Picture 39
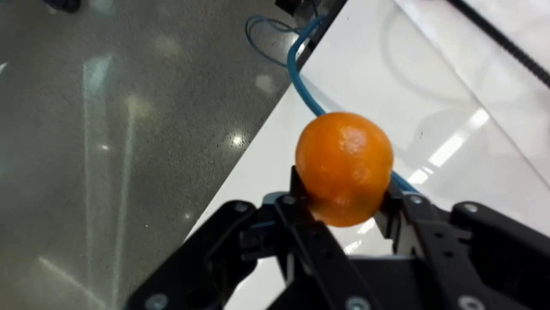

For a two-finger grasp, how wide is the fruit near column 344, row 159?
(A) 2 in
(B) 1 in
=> A
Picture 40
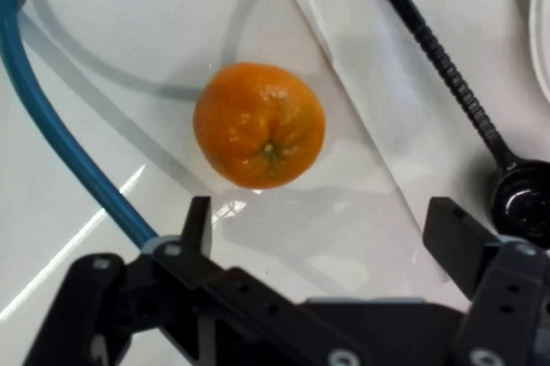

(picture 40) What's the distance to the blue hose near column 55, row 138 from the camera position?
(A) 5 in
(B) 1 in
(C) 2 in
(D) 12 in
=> A
